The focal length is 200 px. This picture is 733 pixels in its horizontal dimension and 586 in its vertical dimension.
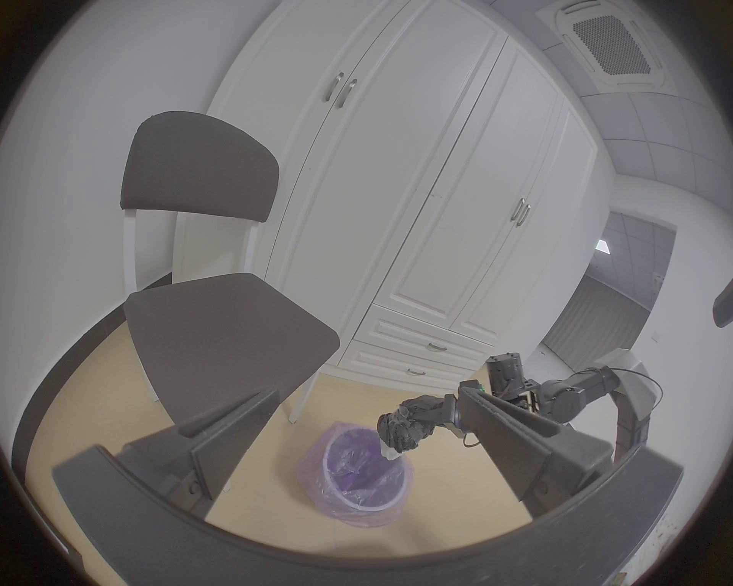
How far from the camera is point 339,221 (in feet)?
1.996

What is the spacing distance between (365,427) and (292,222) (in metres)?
0.657

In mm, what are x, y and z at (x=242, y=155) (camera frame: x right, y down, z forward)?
(-282, -319, 348)

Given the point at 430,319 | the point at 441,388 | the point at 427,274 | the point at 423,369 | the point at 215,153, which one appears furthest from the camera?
the point at 441,388

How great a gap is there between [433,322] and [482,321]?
282mm

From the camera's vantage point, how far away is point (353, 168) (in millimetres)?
540

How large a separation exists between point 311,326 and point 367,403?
60.6cm

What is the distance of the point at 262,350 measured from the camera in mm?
332

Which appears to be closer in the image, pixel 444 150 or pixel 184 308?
pixel 184 308

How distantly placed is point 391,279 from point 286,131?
1.968ft

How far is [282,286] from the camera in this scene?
68.3 centimetres

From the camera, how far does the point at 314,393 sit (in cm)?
78.9

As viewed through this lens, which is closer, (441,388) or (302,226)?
(302,226)

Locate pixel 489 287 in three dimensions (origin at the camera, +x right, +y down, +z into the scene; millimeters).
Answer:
(554, -30, 798)

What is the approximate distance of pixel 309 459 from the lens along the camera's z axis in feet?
1.337

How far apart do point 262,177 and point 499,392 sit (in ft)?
2.244

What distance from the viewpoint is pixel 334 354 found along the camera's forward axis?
0.855m

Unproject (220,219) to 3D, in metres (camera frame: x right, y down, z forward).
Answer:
(-0.481, -0.249, 0.540)

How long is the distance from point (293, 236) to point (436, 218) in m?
0.491

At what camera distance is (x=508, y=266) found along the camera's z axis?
76.1 centimetres

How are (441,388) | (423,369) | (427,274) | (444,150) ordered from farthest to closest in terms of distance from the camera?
(441,388), (423,369), (427,274), (444,150)

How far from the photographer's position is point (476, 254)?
0.718 meters

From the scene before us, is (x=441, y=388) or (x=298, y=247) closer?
(x=298, y=247)
